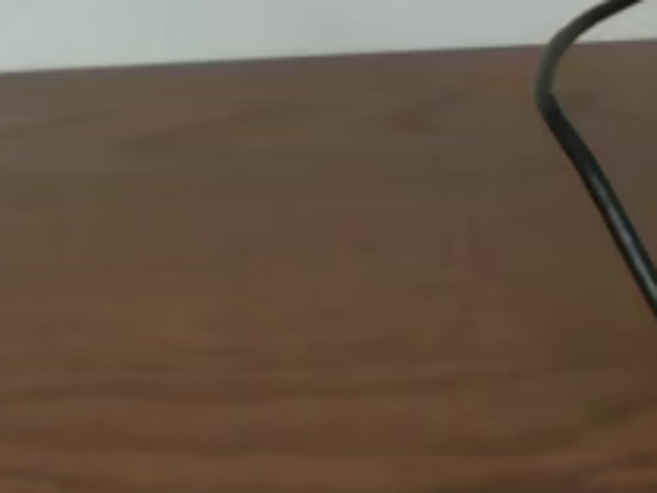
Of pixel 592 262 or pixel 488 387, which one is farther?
pixel 592 262

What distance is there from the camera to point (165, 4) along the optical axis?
0.601 meters

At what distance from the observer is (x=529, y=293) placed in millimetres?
400

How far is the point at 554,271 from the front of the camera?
0.410m

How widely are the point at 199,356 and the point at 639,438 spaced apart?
0.160m

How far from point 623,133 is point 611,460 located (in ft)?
0.736

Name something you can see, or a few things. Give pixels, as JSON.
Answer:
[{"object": "black cable", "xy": [627, 237]}]

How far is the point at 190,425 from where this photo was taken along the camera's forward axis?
354 mm

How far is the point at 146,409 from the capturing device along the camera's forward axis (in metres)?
0.364

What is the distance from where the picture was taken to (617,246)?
1.370ft

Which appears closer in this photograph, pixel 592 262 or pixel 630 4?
pixel 592 262

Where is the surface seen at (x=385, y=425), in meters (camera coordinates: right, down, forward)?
(0.020, 0.060, 0.345)

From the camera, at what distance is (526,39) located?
0.610 meters

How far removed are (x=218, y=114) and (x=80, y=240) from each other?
129 millimetres

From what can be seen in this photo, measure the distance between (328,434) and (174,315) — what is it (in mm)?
95

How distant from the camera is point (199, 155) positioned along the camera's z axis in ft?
1.695

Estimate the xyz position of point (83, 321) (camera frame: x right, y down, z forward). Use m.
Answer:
(-0.095, 0.029, 0.410)

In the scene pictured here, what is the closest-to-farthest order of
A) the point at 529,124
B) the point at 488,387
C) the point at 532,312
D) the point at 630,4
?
the point at 488,387
the point at 532,312
the point at 529,124
the point at 630,4
